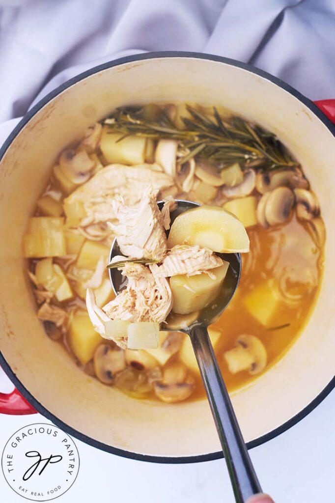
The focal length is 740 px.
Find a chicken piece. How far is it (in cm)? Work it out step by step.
Location: (114, 186)
Edges: (69, 205), (164, 173)
Span in pixels = sqrt((164 - 69)^2 + (205 - 173)^2) = 100 px
Actual span: about 7.4 cm
Depth = focal length * actual span / span in pixels = 740 * 7.4 / 100 = 54.8 cm
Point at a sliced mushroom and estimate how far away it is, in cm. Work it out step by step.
Location: (280, 180)
Edges: (256, 181), (305, 178)
Span in pixels = sqrt((305 - 256)^2 + (181 - 178)^2) = 49 px
Actual span: about 3.6 cm
Depth = focal length * actual span / span in pixels = 740 * 3.6 / 49 = 54.4 cm
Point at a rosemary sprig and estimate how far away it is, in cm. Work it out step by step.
Location: (206, 136)
Edges: (105, 120), (296, 163)
Span in pixels = sqrt((296 - 105)^2 + (163 - 120)^2) = 196 px
Actual span: about 14.4 cm
Depth = focal length * actual span / span in pixels = 740 * 14.4 / 196 = 54.4 cm
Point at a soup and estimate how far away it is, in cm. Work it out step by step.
Location: (201, 179)
Edges: (25, 237), (321, 245)
Span in pixels = sqrt((321 - 25)^2 + (245 - 237)^2) = 296 px
Actual span: about 21.8 cm
Depth = focal length * actual span / span in pixels = 740 * 21.8 / 296 = 54.5 cm
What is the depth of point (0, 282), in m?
0.525
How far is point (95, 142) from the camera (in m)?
0.547
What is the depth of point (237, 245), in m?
0.449
